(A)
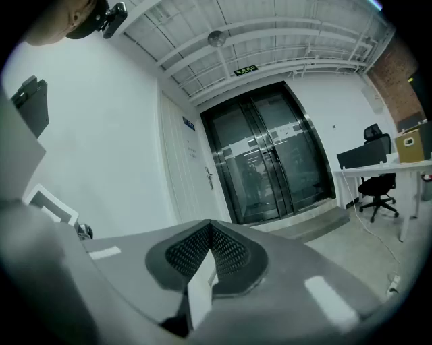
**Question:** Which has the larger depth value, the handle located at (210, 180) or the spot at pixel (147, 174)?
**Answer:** The handle located at (210, 180)

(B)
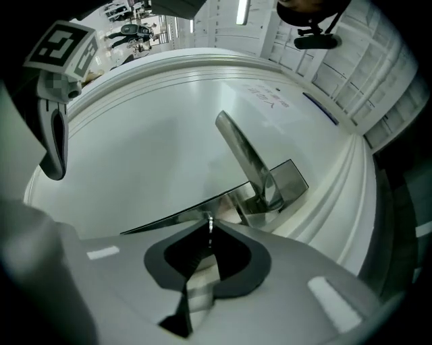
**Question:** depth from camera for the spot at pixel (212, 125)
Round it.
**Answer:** Approximately 0.2 m

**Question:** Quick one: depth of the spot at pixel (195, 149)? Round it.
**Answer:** Approximately 0.2 m

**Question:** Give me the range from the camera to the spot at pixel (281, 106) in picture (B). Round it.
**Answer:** Approximately 0.3 m

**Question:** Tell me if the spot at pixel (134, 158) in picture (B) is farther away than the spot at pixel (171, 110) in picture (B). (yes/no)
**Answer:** No

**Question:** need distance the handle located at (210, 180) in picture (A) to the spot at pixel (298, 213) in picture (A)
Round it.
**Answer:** Approximately 1.6 m

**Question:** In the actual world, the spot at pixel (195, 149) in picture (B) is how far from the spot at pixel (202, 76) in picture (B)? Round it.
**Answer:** Approximately 0.4 m

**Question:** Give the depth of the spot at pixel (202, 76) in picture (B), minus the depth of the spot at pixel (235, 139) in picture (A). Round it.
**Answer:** -1.5 m

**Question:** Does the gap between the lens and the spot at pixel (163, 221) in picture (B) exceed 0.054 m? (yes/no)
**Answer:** Yes

